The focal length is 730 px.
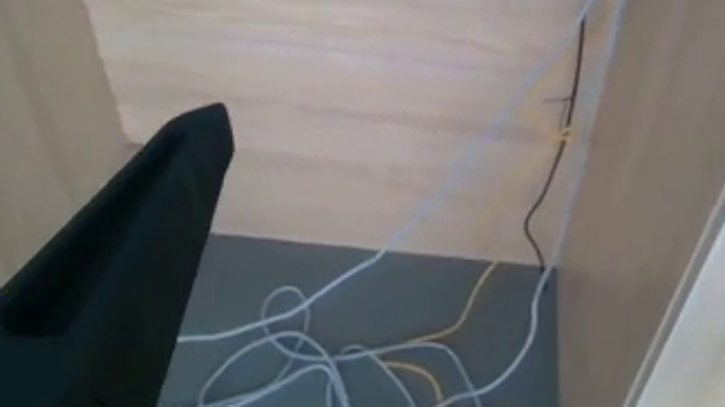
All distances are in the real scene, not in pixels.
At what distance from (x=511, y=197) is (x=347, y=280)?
0.316 meters

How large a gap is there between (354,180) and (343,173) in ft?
0.071

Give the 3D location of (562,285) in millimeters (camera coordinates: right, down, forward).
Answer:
(330, 133, 1194)

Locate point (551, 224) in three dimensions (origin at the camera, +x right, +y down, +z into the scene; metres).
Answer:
(0.323, 0.035, 1.231)

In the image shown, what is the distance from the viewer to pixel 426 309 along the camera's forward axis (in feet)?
4.117

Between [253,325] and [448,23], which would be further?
[253,325]

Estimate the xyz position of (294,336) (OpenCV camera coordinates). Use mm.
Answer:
(-104, 213, 1248)

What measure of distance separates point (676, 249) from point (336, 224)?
2.548ft

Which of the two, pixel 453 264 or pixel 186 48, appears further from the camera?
pixel 453 264

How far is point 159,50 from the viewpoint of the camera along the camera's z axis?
1.115 m

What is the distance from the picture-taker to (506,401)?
114.9 cm

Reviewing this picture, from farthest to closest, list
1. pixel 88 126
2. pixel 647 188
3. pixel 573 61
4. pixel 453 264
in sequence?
pixel 453 264 > pixel 88 126 > pixel 573 61 > pixel 647 188

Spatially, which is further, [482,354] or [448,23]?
[482,354]

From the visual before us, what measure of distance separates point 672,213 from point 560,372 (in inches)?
22.33

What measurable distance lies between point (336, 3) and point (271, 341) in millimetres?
560

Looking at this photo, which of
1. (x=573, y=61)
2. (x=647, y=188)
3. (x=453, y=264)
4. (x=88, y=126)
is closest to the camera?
(x=647, y=188)

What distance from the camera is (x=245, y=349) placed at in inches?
48.87

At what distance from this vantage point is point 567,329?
3.645 feet

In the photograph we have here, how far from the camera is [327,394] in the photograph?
1.182 m

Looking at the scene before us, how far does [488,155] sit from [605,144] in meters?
0.234

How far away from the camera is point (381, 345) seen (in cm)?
122.3

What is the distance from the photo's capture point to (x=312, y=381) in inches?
47.15

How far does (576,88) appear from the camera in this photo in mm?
1010
